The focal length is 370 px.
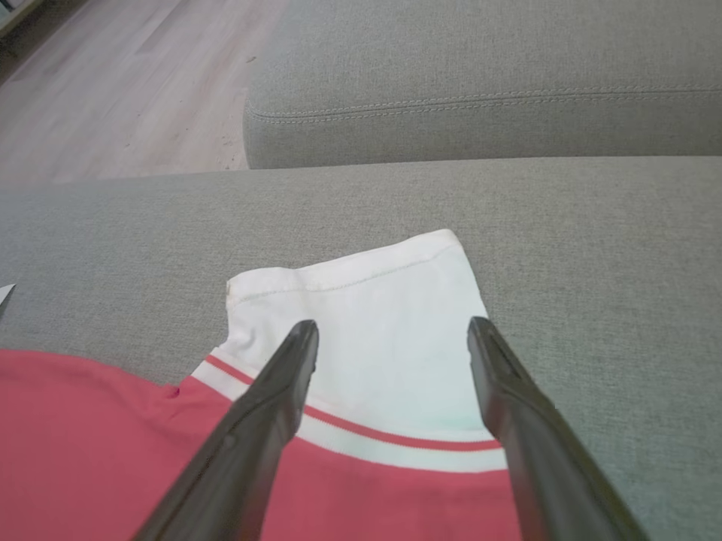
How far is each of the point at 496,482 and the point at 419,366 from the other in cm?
5.7

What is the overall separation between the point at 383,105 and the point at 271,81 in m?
0.136

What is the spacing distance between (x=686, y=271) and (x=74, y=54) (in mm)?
2203

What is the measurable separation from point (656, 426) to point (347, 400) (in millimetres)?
126

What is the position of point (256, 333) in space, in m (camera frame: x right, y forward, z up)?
(-0.052, 0.189, -0.032)

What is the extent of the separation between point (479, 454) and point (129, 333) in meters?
0.203

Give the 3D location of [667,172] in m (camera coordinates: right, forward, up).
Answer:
(0.189, 0.217, 0.061)

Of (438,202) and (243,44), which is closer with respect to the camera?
(438,202)

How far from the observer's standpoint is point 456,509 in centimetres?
12.6

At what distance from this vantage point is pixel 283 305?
196mm

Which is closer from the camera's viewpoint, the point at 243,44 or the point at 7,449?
the point at 7,449

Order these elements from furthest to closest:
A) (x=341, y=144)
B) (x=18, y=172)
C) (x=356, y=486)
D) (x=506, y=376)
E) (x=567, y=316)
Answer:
1. (x=18, y=172)
2. (x=341, y=144)
3. (x=567, y=316)
4. (x=356, y=486)
5. (x=506, y=376)

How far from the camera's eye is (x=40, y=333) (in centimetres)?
24.3

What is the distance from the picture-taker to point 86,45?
1.667 meters

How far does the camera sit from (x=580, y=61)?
0.311m

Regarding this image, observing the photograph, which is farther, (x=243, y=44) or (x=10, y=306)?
(x=243, y=44)

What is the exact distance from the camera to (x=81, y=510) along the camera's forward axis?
0.542ft

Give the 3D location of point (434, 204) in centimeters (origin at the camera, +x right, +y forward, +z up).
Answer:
(4.6, 23.5, 4.2)

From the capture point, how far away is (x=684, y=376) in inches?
5.46

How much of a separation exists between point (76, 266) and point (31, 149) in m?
1.382

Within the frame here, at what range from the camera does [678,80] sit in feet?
0.945

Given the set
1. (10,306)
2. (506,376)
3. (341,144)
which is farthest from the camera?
(341,144)

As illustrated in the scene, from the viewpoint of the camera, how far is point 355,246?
0.730 ft
